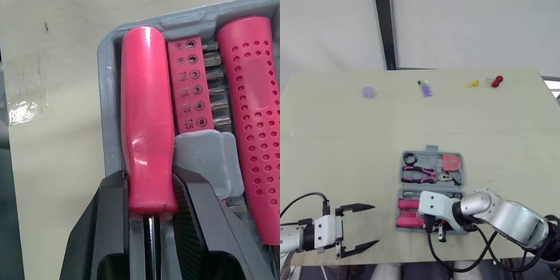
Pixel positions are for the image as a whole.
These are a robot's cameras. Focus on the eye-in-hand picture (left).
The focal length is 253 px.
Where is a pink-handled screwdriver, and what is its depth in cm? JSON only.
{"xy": [148, 128], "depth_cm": 9.3}
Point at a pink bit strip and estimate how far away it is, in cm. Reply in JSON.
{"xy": [195, 83], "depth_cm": 11.8}
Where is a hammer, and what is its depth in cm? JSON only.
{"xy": [253, 115], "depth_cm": 10.9}
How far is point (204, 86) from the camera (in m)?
0.117
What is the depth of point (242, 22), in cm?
11.5
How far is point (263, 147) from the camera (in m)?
0.107
